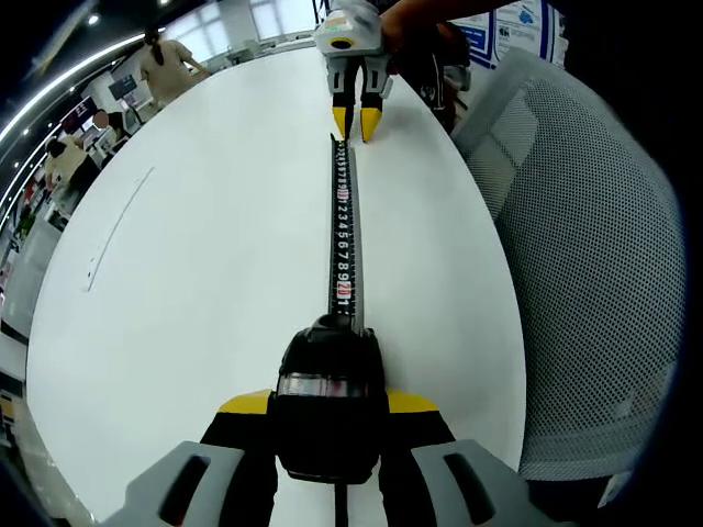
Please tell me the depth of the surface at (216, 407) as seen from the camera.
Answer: Its depth is about 15.4 cm.
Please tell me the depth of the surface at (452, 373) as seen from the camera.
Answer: Its depth is about 14.8 cm.
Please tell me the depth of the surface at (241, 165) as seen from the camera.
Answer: Its depth is about 29.3 cm.
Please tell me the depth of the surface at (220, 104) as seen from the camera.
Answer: Its depth is about 51.1 cm.
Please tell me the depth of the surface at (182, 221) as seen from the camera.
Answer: Its depth is about 25.9 cm.
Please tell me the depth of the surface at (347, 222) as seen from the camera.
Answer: Its depth is about 21.6 cm.
